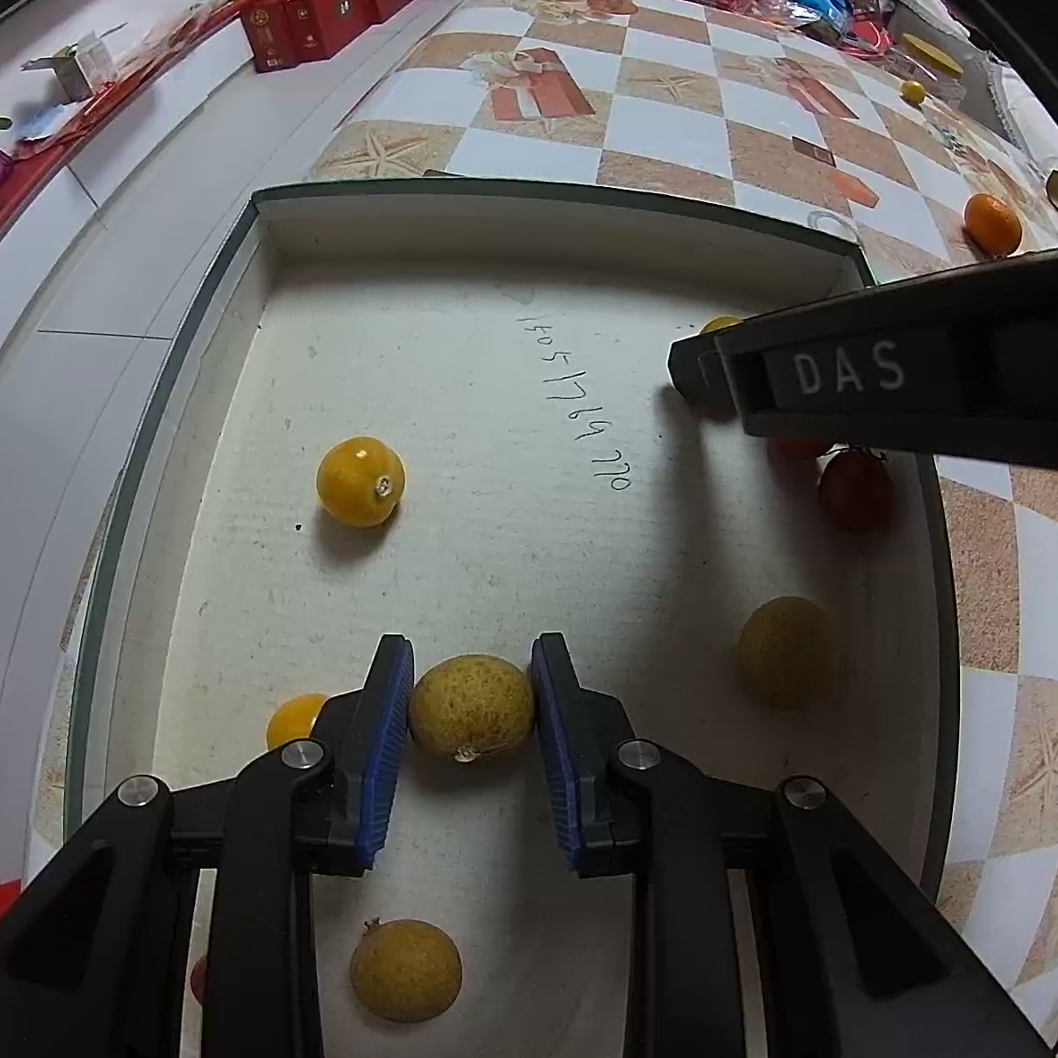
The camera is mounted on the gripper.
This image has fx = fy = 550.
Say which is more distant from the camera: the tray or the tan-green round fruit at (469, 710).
The tray
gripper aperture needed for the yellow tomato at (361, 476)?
About 2.1 cm
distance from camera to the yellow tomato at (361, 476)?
About 12.9 cm
